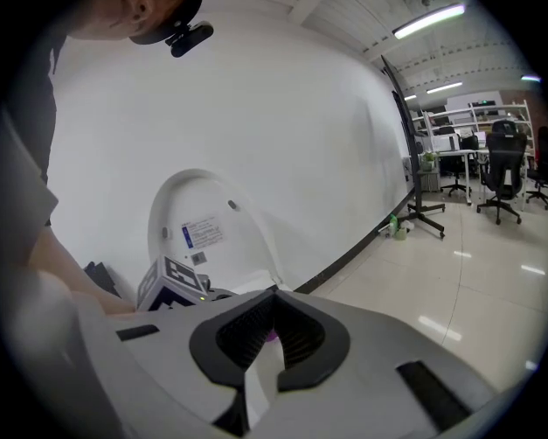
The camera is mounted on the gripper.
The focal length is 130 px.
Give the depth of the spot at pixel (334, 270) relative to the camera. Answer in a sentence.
The z-distance from the camera to the spot at pixel (334, 270) is 106.4 centimetres.

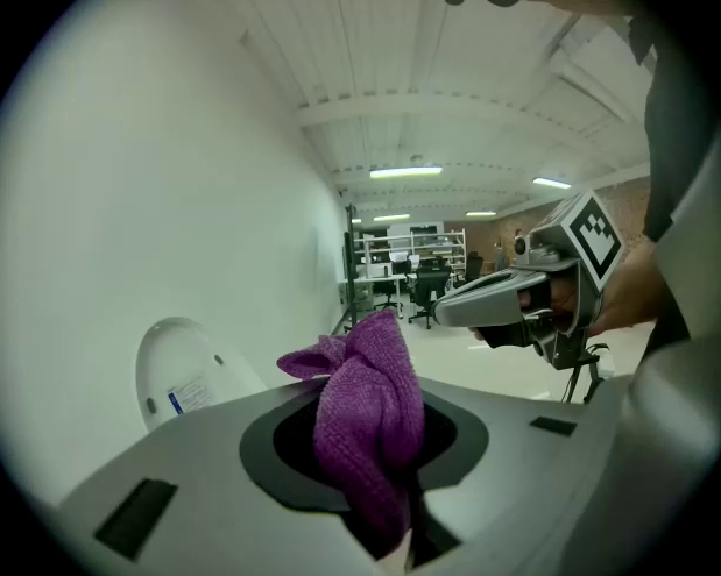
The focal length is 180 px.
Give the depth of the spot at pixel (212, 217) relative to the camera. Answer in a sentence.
The z-distance from the camera to the spot at pixel (212, 217) is 60.5 centimetres.

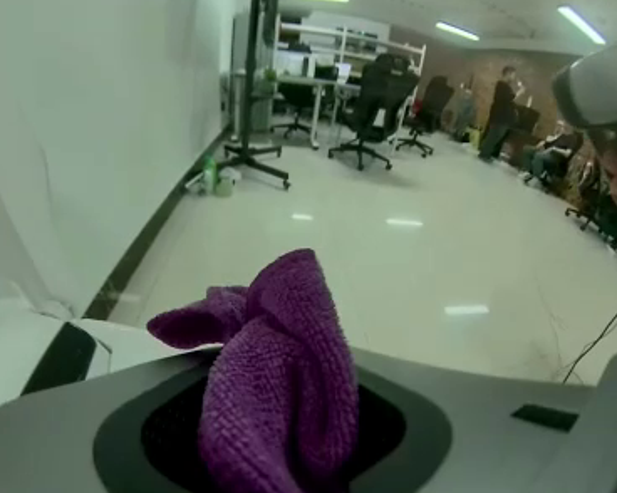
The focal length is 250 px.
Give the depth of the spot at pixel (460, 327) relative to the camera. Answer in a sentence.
The z-distance from the camera to the spot at pixel (460, 327) is 104.0 centimetres.

